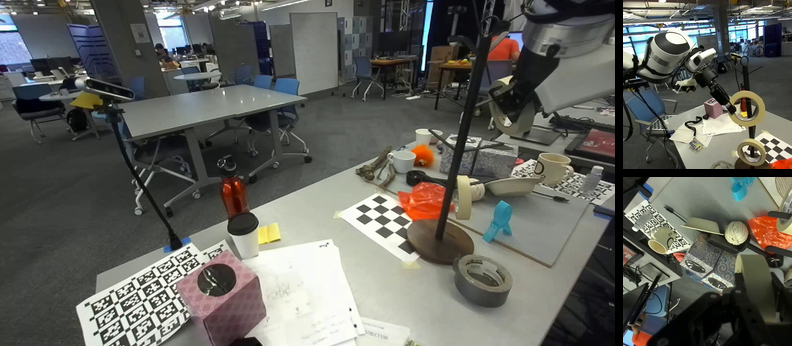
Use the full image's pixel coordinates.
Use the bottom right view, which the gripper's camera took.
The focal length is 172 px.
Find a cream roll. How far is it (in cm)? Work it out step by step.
Position in the image: (758, 282)
Edge pixels: (744, 254), (775, 314)
Size in the image = √((775 - 744)² + (314 - 254)²) = 68 px
Actual size ≈ 6.6 cm
Depth = focal length · actual size / size in the image = 172 · 6.6 / 68 = 16.7 cm
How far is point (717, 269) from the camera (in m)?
0.695
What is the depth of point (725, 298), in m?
0.126
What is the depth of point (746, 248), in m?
0.712
